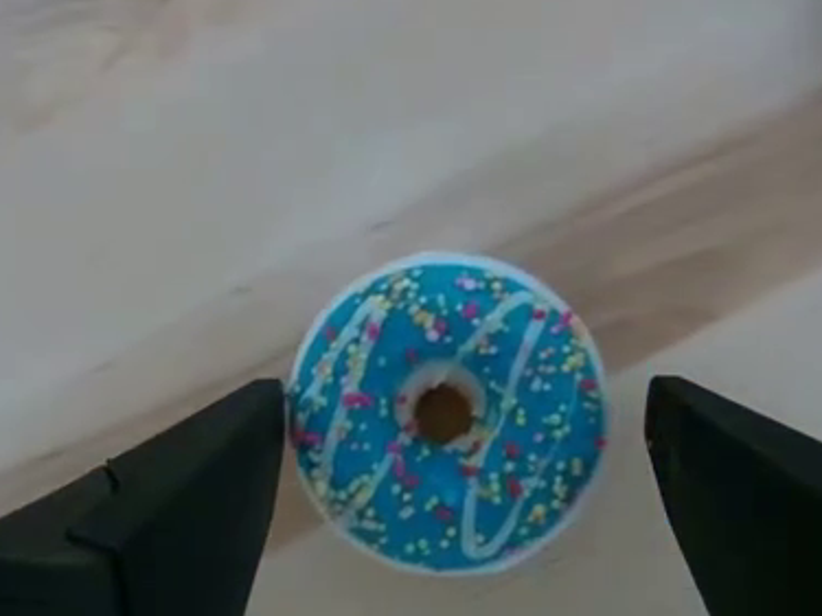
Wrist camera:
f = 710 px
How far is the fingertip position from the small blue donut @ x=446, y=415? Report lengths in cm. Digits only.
0.7
